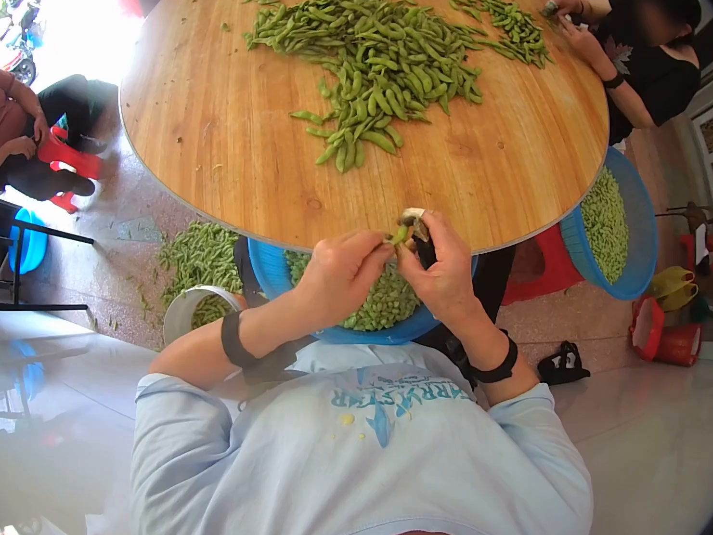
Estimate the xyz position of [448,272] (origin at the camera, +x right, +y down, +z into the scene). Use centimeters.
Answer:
(9.0, 0.5, 28.2)

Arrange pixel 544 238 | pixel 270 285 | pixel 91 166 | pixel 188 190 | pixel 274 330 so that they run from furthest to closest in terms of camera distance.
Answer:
pixel 91 166 > pixel 544 238 > pixel 270 285 > pixel 188 190 > pixel 274 330

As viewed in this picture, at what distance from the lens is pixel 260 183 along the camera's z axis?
0.373m

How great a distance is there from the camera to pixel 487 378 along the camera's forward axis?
334 mm

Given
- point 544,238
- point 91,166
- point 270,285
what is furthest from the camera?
point 91,166

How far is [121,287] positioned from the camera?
3.547ft

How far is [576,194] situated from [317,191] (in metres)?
0.428

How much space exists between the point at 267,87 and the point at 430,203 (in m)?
0.305

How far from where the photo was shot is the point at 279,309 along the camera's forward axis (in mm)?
286

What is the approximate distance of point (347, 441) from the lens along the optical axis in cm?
21.6

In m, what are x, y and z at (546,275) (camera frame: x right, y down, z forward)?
(0.586, 0.028, 0.775)

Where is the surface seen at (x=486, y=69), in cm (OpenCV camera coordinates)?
(24.0, -34.8, 40.3)

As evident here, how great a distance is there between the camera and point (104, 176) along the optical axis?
1.095 m

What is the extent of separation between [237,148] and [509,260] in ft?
1.739

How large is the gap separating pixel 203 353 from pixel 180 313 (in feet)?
2.099

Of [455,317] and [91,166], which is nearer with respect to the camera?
[455,317]

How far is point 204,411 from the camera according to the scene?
243 mm

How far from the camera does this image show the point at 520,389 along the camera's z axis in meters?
0.329

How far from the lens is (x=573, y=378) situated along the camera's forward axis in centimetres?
102.2

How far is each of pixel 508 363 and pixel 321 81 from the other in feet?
1.553

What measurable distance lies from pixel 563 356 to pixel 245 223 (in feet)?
4.448

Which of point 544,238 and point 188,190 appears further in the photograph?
point 544,238
